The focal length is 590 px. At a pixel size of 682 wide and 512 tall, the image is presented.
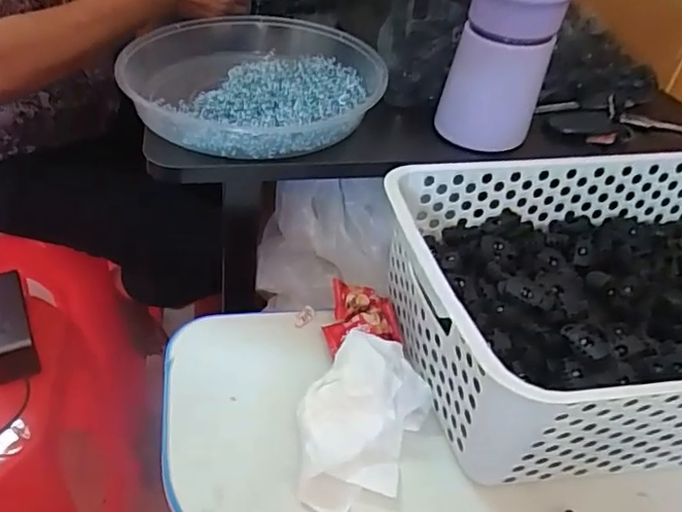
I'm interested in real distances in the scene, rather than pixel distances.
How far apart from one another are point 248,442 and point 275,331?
10.2 cm

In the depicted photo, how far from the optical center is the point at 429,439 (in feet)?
1.361

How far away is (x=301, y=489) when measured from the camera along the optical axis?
1.196 ft

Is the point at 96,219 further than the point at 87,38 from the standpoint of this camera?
Yes

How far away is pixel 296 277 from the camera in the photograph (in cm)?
52.4

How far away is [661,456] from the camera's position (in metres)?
0.408

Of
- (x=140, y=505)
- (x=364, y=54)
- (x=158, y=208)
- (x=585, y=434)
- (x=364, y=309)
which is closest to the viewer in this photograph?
(x=585, y=434)

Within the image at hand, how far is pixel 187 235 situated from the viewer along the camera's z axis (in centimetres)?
73.1

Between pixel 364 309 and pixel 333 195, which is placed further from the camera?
pixel 333 195

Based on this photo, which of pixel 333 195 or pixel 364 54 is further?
pixel 364 54

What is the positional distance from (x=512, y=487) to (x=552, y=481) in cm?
2.6

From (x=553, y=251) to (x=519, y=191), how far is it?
5.3 centimetres

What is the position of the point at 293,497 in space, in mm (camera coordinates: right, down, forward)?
(-31, 145, 363)

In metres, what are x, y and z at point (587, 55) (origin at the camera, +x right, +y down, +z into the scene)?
(0.242, -0.204, 0.646)

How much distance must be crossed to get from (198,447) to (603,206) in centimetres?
38.0

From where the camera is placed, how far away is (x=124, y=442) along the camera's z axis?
102.4 cm

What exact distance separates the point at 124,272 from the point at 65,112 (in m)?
0.231

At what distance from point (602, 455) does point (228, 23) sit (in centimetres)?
51.1

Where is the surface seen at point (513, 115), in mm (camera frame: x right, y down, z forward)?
(134, -114, 507)

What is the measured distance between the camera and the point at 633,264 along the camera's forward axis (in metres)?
0.512

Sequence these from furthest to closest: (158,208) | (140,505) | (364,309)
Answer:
(140,505)
(158,208)
(364,309)

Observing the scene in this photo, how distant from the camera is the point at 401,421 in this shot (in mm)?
403

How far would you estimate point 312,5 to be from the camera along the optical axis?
2.684 feet
